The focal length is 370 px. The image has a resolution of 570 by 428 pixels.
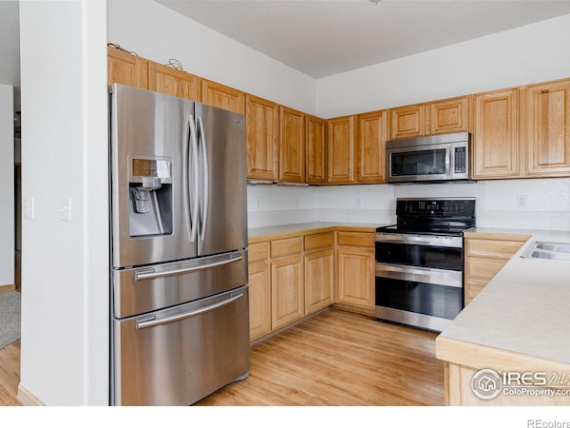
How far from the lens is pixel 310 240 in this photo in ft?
11.2

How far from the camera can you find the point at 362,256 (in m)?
3.58

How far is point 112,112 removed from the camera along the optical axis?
5.69 ft

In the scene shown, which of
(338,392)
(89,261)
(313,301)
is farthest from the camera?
(313,301)

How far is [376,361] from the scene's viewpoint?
2617 millimetres

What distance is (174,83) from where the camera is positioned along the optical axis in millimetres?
2521

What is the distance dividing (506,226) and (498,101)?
1.11 m

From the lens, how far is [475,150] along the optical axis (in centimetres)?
321

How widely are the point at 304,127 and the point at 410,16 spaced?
1.35m

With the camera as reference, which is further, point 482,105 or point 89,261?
point 482,105

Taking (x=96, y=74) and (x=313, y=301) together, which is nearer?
(x=96, y=74)

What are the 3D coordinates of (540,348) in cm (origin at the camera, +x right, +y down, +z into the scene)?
(45, 24, 65)

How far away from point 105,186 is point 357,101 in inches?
129

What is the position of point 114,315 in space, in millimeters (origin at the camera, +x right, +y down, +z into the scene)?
(-810, 480, 1748)

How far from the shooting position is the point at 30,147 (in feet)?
6.80

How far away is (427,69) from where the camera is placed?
12.4 feet

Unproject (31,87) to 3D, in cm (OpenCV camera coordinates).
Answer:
(-140, -70, 204)

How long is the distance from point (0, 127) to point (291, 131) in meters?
3.89

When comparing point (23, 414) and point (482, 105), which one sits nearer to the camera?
point (23, 414)

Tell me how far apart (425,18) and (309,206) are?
2257 millimetres

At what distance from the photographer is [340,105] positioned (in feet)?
14.5

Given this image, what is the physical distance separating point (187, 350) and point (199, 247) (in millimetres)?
554

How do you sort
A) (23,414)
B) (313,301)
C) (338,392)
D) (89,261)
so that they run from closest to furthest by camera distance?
(23,414) → (89,261) → (338,392) → (313,301)
